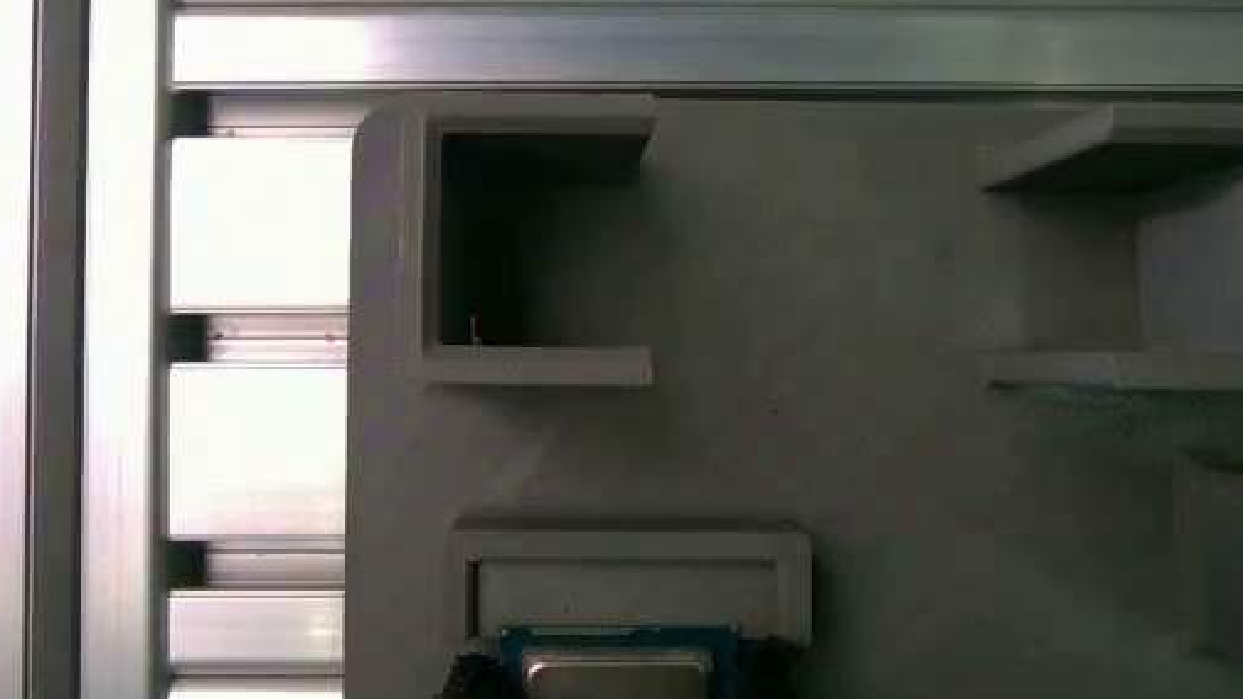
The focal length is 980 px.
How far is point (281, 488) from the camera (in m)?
0.17
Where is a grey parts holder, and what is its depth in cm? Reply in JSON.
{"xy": [1187, 225], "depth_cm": 15.3}
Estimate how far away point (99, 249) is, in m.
0.17
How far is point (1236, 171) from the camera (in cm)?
14.2
